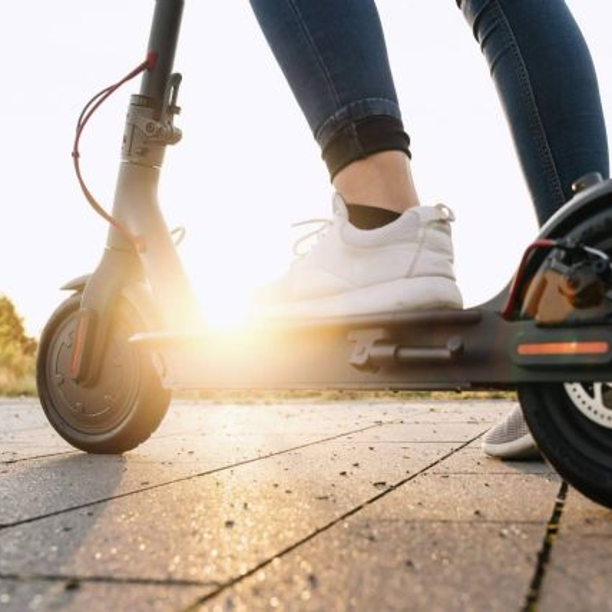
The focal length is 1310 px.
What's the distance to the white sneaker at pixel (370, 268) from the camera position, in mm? approximately 1298 mm
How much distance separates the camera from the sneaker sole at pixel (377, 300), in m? approximately 1.288 m
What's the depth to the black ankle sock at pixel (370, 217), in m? approximately 1.315 m
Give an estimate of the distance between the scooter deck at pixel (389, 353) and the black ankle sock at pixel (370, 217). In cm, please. approximately 14.5 cm
